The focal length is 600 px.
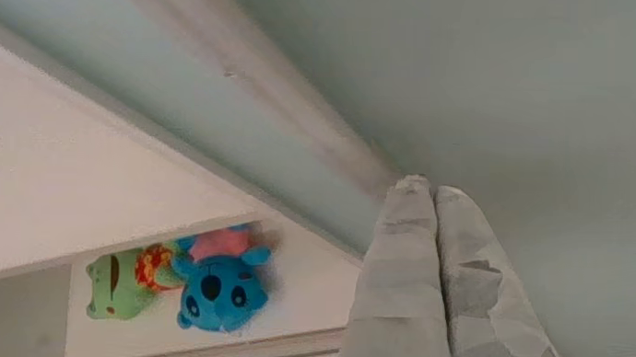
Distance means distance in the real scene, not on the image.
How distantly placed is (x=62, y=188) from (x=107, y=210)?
0.06 meters

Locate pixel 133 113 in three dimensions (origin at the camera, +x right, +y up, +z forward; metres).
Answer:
(-0.056, 0.019, 0.189)

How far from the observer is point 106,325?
105.5 cm

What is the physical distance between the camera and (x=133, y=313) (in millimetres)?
976

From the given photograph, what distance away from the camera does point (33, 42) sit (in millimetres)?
158

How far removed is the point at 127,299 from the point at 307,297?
295 millimetres

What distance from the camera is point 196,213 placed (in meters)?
0.44

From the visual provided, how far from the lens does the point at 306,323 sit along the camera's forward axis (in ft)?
2.94

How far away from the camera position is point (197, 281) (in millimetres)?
891

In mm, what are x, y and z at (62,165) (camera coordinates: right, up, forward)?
(-213, 10, 519)

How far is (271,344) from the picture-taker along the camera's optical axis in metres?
0.92

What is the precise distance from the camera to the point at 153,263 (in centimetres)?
96.6

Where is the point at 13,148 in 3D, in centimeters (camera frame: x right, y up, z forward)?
(-26.8, 2.5, 55.4)

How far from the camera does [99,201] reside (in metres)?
0.49

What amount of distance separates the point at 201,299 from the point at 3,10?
773 millimetres
